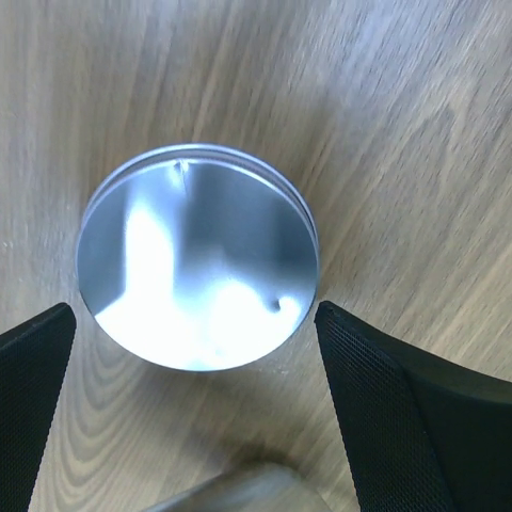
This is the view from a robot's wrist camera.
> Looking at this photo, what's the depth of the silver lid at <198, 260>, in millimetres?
137
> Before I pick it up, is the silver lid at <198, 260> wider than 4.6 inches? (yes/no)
no
